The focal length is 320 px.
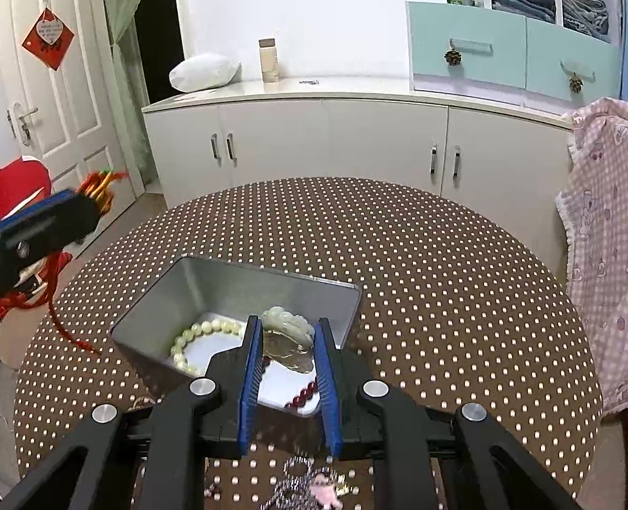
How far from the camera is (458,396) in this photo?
196 millimetres

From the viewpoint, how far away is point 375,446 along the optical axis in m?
0.064

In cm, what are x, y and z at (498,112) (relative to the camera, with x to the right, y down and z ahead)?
(51.6, -38.3, 72.6)

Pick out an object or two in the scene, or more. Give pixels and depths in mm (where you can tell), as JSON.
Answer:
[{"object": "brown polka-dot cloth", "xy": [444, 272], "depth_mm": 303}, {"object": "open metal tin", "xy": [161, 318], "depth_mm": 219}, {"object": "pale bead bracelet", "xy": [190, 336]}, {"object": "pale carved jade pendant", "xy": [287, 324], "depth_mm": 114}, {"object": "dark red bead bracelet", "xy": [302, 392]}]

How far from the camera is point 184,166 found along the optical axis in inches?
46.78

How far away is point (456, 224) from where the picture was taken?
0.368 m

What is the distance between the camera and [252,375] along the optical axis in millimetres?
85

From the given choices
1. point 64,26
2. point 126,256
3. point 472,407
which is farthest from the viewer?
point 64,26

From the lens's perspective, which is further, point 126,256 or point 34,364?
point 126,256

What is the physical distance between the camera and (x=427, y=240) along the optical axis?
34.9cm

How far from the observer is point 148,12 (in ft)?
5.289

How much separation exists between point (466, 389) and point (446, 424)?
0.162 metres

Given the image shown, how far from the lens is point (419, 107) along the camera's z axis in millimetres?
803

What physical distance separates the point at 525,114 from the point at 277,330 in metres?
0.936

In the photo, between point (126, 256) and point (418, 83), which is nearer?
point (126, 256)

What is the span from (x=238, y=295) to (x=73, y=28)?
217.5cm

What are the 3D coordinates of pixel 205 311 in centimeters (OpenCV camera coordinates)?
(-9.3, 4.9, 26.6)

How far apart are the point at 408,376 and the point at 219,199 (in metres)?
0.359
